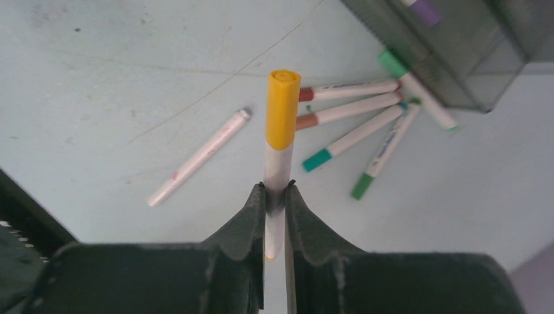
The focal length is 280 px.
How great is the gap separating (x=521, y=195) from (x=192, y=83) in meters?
0.42

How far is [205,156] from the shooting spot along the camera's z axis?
0.26 meters

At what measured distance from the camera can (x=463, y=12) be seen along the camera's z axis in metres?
0.27

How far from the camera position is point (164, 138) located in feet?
0.83

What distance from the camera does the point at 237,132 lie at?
10.49 inches

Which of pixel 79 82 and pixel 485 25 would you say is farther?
pixel 485 25

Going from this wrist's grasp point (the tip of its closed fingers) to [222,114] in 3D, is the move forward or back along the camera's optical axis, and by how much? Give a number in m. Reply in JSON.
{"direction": "forward", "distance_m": 0.110}

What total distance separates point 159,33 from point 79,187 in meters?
0.15

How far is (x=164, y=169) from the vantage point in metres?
0.26

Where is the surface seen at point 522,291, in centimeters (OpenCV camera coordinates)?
(35.5, 19.5, 40.7)

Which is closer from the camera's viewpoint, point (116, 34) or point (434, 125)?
point (116, 34)

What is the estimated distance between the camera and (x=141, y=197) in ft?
0.86

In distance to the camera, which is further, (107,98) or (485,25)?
(485,25)

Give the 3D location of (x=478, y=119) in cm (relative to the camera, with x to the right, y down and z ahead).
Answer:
(22.8, -4.3, 31.9)

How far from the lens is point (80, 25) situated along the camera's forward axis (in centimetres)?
21.9

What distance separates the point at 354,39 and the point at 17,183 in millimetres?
327

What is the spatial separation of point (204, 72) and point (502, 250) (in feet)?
1.46

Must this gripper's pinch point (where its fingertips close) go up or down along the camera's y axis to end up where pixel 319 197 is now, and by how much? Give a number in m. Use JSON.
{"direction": "down", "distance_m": 0.027}

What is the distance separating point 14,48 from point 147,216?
169 mm

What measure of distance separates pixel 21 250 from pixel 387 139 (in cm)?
36.3

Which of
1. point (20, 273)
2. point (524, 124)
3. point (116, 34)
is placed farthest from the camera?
point (524, 124)

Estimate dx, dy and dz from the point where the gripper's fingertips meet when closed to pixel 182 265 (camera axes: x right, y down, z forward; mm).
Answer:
(-9, -4, -118)

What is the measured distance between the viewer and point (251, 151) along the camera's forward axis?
0.898 ft

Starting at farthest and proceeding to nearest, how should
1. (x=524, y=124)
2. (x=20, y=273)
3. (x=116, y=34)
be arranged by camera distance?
(x=524, y=124), (x=20, y=273), (x=116, y=34)

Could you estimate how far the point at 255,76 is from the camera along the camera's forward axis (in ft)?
0.84

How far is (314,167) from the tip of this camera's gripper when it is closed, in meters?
0.14

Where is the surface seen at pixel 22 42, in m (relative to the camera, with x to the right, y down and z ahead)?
(-0.197, -0.088, 0.214)
